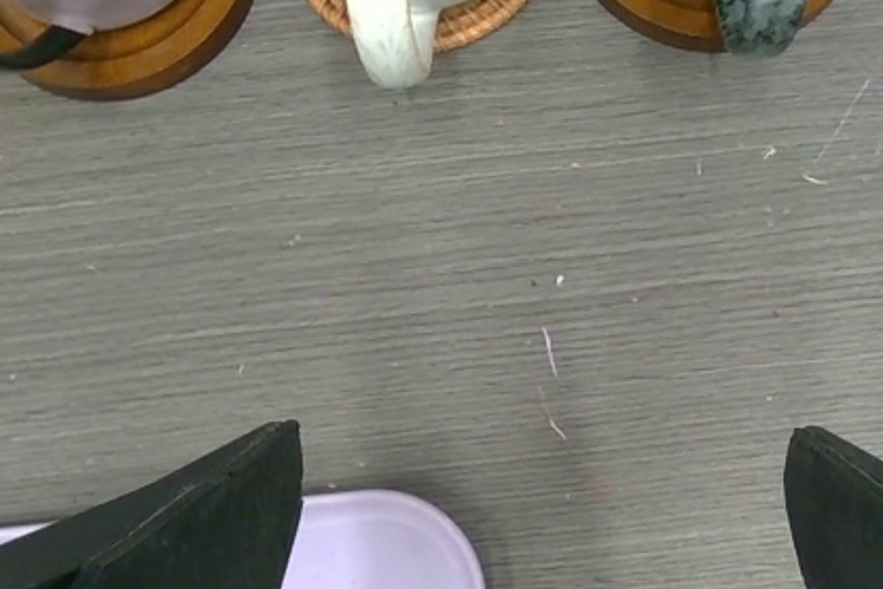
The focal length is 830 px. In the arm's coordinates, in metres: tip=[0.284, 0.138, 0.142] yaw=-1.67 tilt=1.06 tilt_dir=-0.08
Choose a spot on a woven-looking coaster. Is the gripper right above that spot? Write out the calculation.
Woven-looking coaster: at (475, 18)
Going straight down, the gripper lands at: (559, 471)
Error right in the picture ≈ -0.030 m
Error up in the picture ≈ 0.158 m
Picture right, in the arm's axes = (cos(yaw), sin(yaw)) = (cos(-1.67), sin(-1.67)) = (-0.099, -0.995)
Picture up, in the arm's axes = (-sin(yaw), cos(yaw)) = (0.995, -0.099)
Move = error right × picture right + error up × picture up = -0.030 × (-0.099, -0.995) + 0.158 × (0.995, -0.099) = (0.160, 0.014) m
Goal = tip + move = (0.284, 0.138) + (0.160, 0.014) = (0.444, 0.152) m
Length of the move = √(0.160² + 0.014²) = 0.161 m
Lined up (within 0.02 m)? 0.161 ≥ 0.02, so no
